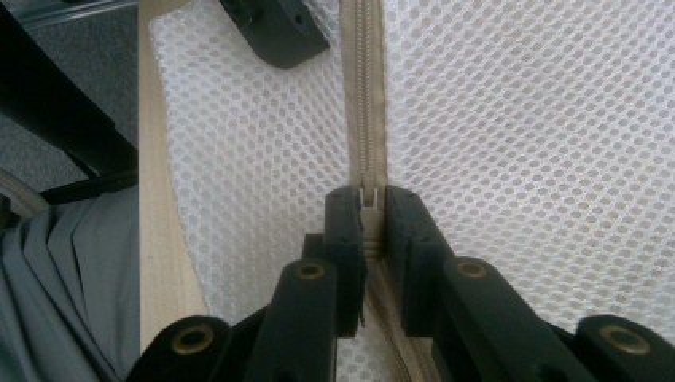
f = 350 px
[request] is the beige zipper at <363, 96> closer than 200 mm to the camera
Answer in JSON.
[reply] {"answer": true}
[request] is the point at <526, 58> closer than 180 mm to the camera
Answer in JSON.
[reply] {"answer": true}
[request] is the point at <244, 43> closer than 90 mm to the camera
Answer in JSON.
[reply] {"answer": false}
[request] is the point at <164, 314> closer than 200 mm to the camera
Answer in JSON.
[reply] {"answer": true}
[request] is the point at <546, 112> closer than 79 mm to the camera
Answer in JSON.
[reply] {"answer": false}
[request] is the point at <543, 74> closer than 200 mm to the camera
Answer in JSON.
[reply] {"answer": true}
